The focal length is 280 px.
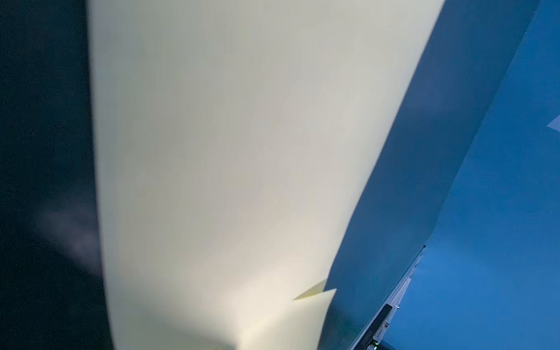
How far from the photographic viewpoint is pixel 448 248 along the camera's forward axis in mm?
495

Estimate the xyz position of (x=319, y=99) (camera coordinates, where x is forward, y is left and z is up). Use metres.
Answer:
(0.073, -0.009, 0.017)

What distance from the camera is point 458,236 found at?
48.3 cm

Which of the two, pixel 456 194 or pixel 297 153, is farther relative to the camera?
pixel 456 194

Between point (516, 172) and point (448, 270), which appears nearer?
point (516, 172)

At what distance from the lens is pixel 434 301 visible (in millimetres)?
532

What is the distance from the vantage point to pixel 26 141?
3.4cm

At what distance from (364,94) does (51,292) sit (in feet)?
0.297

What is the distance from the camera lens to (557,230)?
1.407 ft

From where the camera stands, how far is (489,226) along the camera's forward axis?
0.462 m

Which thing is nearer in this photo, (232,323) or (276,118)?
(276,118)

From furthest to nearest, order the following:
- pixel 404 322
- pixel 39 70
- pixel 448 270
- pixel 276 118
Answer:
pixel 404 322
pixel 448 270
pixel 276 118
pixel 39 70

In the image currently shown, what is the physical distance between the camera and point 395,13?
8.5cm

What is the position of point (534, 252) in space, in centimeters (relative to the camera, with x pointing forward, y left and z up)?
(44.5, -35.4, -10.6)

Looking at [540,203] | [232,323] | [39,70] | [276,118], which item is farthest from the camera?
[540,203]

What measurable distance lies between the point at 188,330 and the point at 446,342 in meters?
0.626

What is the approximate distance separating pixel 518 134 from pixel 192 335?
18.95 inches

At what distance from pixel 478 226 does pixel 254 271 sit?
48.9cm

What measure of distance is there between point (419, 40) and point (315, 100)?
5.7 centimetres

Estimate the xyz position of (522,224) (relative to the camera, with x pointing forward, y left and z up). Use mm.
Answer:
(442, -334, -68)

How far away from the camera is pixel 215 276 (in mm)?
71

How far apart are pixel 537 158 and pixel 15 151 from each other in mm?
523

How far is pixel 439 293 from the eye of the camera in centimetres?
52.3
